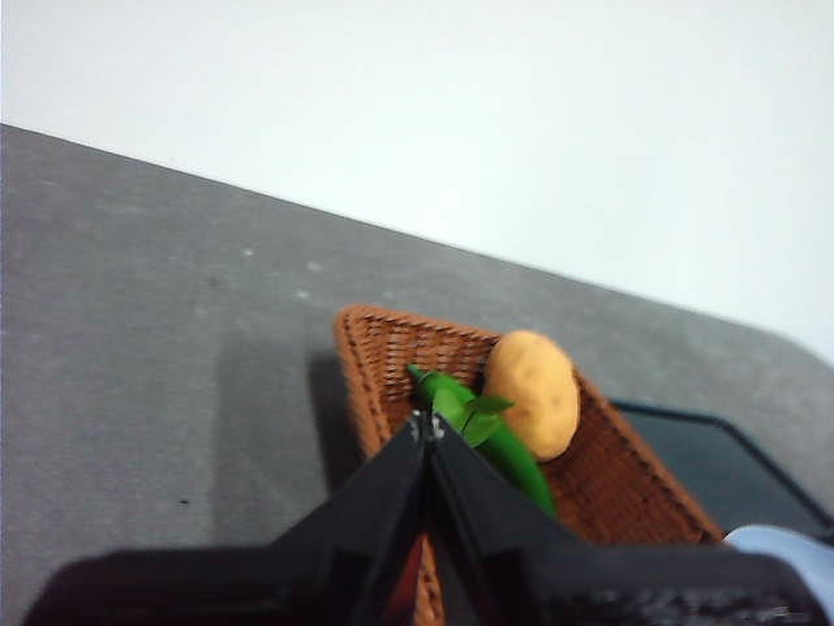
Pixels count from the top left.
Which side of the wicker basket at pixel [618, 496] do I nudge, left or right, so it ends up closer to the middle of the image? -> right
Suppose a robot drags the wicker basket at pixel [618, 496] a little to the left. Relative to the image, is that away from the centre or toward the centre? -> toward the centre
